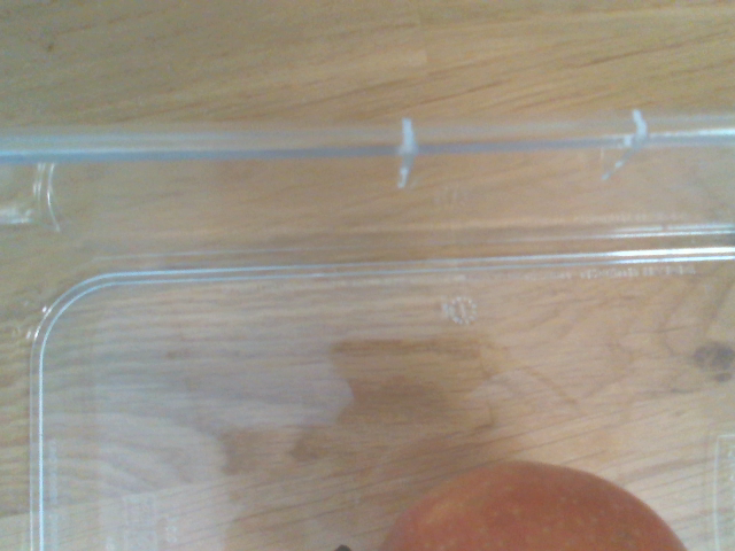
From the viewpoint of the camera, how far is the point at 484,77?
0.217 metres

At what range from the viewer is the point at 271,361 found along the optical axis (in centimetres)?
20.6

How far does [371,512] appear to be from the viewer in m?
0.205

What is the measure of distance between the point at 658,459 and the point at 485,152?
107mm

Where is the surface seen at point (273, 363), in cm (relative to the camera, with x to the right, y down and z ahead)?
(-2.8, 2.8, 20.6)

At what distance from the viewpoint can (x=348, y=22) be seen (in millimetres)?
215

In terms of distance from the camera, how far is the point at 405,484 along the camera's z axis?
20.6cm

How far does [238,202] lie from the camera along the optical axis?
21.0 centimetres

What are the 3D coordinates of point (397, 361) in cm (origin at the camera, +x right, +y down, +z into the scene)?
(0.9, 2.8, 20.9)

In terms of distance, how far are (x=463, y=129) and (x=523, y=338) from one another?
0.067m

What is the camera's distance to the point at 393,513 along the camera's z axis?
20.4cm

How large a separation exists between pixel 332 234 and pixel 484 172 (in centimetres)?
5.1

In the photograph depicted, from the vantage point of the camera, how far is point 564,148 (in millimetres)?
220

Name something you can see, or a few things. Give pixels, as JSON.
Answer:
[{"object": "apple", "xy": [534, 510]}]

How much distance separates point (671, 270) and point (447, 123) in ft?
0.273
